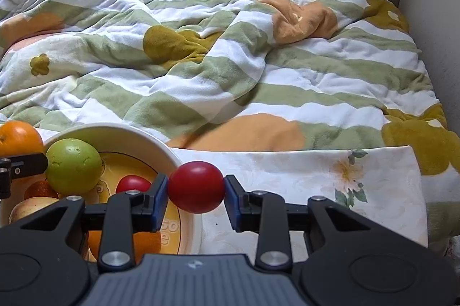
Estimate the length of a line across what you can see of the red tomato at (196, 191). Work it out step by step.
Real size ≈ 2.7 cm
Edge pixels: (196, 161), (196, 213)
Size in pixels = 213 − 161 = 52 px
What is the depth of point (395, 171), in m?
0.216
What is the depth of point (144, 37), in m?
0.604
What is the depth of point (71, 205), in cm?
8.5
